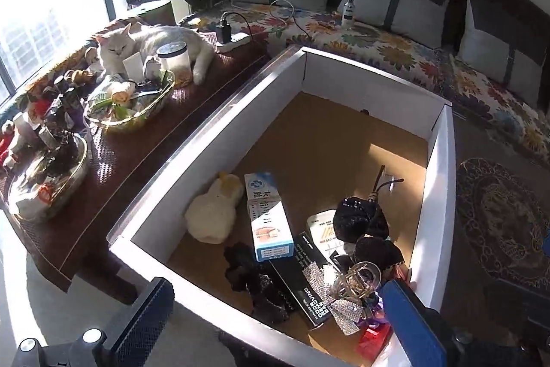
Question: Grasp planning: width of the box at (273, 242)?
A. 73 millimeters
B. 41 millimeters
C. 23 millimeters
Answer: B

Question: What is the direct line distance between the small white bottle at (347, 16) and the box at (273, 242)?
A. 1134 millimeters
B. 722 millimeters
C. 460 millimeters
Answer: A

